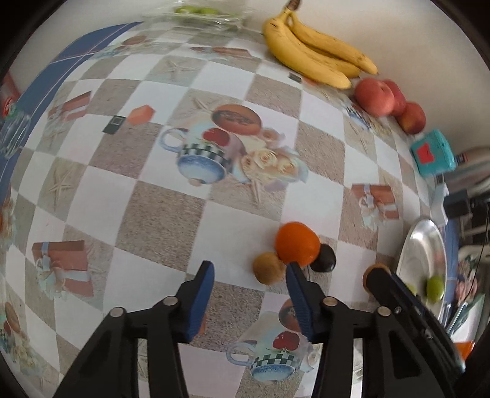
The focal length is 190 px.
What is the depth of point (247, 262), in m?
0.149
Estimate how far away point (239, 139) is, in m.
0.170
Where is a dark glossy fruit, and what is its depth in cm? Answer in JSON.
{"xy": [325, 259], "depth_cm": 14.3}
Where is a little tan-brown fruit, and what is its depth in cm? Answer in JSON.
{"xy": [268, 268], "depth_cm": 13.0}
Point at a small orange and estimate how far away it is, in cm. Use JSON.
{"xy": [297, 243], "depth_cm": 12.9}
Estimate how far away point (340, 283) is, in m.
0.164
